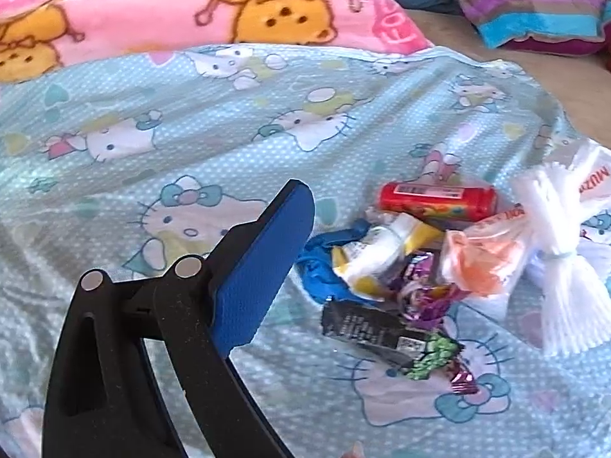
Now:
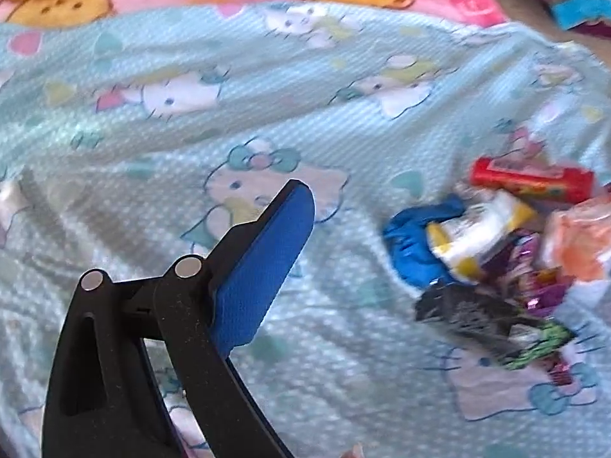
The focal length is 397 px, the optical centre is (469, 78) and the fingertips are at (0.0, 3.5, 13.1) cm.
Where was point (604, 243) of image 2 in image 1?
[502, 259]
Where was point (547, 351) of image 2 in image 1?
[441, 362]
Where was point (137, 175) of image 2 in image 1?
[85, 214]
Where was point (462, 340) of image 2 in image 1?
[366, 352]
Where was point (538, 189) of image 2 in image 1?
[440, 210]
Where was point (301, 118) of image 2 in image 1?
[223, 156]
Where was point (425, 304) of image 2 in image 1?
[326, 320]
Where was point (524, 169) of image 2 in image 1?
[427, 191]
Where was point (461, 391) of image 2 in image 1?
[368, 399]
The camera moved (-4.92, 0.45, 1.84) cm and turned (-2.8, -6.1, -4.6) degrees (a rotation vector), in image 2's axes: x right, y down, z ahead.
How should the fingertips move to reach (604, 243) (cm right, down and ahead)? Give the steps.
Match in image 1: (502, 259)
Lens distortion: too large to triangulate
Estimated depth ≈ 23.3 cm
Right of the camera ≈ 8.8 cm
Down from the camera ≈ 10.9 cm
From the fingertips = (right, down, depth) - fingertips = (8.8, 10.9, 23.3) - (0.0, 3.5, 13.1) = (8.8, 7.4, 10.2) cm
Is that point where the fingertips would close? no
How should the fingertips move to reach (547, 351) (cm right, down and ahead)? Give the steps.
Match in image 1: (441, 362)
Lens distortion: too large to triangulate
Estimated depth ≈ 16.9 cm
Right of the camera ≈ 4.1 cm
Down from the camera ≈ 14.4 cm
From the fingertips = (right, down, depth) - fingertips = (4.1, 14.4, 16.9) - (0.0, 3.5, 13.1) = (4.1, 10.9, 3.8) cm
Is that point where the fingertips would close? no
